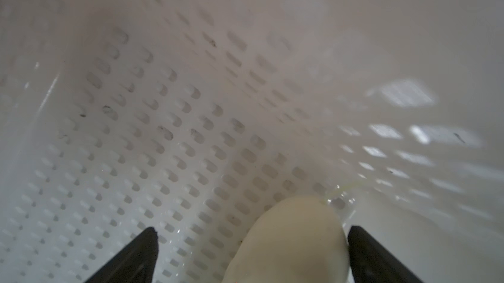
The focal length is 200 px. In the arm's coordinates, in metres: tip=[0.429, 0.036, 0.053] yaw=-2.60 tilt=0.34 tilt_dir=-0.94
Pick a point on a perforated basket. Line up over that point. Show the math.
Perforated basket: pixel (182, 87)
Spot straight below the gripper: (253, 200)
Error right in the image ≈ -0.041 m
Error up in the image ≈ 0.067 m
Image right, in the arm's axes = (cos(yaw), sin(yaw)) = (cos(-2.60), sin(-2.60)) = (-0.857, -0.516)
Image up, in the arm's axes = (-sin(yaw), cos(yaw)) = (0.516, -0.857)
Move = error right × image right + error up × image up = -0.041 × (-0.857, -0.516) + 0.067 × (0.516, -0.857) = (0.070, -0.036) m
Target = tip + move = (0.429, 0.036) + (0.070, -0.036) = (0.499, 0.000) m
Distance to move = √(0.070² + (-0.036)²) = 0.079 m
Lined up to begin with (within 0.02 m)? 0.079 ≥ 0.02, so no
